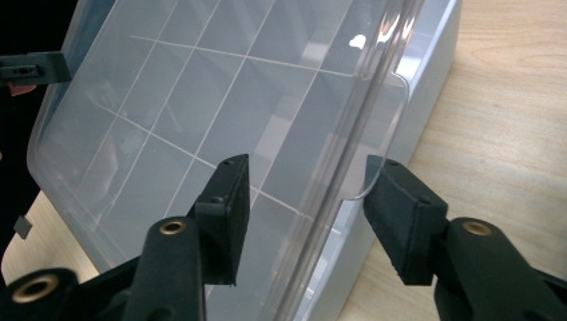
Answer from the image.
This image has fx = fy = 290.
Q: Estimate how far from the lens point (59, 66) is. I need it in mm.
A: 256
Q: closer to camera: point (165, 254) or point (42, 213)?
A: point (165, 254)
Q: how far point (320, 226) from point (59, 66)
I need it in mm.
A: 285
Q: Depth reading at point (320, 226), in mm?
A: 96
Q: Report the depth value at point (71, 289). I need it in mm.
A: 55
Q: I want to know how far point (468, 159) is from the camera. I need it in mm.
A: 170
